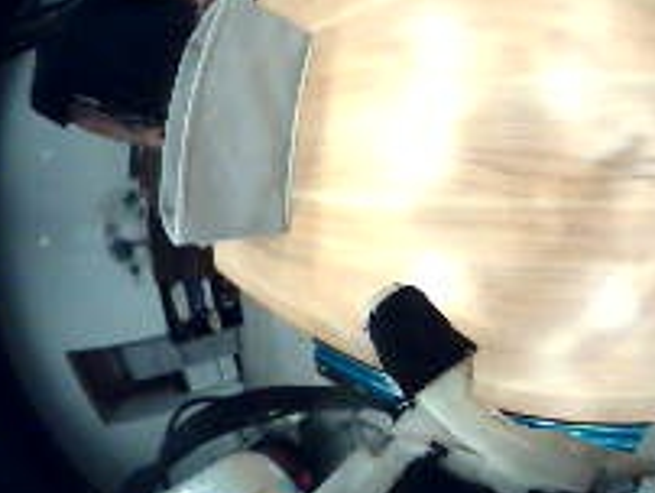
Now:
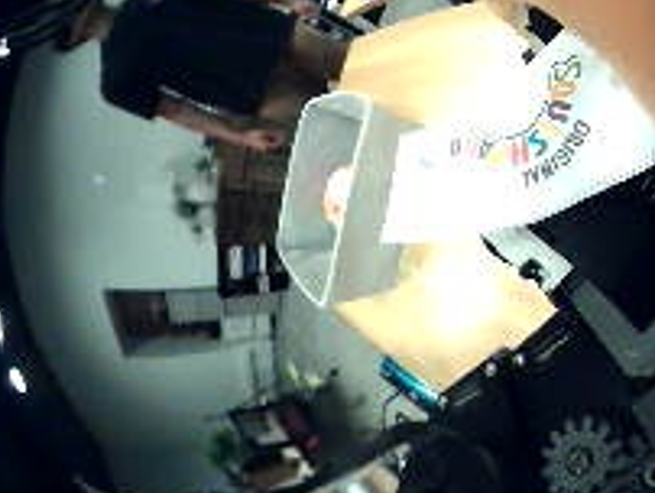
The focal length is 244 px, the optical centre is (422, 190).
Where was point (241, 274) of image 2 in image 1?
[189, 313]
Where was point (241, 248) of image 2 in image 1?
[182, 284]
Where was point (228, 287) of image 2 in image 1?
[179, 331]
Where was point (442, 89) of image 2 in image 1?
[320, 0]
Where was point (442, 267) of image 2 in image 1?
[331, 174]
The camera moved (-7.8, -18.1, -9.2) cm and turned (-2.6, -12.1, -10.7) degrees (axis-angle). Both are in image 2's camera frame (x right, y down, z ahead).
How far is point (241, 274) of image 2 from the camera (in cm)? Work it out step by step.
In image 1: (189, 313)
Lens distortion: too large to triangulate
Depth ≈ 202.7 cm
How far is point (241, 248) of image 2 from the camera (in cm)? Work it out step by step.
In image 1: (182, 284)
Lens distortion: too large to triangulate
Depth ≈ 202.2 cm
